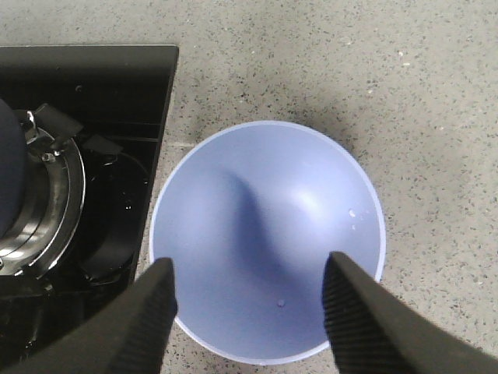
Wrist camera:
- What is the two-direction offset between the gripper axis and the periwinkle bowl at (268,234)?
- Shift 15mm to the right and 75mm down.
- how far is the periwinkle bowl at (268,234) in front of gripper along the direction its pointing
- About 165mm, forward only.
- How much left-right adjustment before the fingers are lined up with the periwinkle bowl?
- For the periwinkle bowl: 15mm to the right.
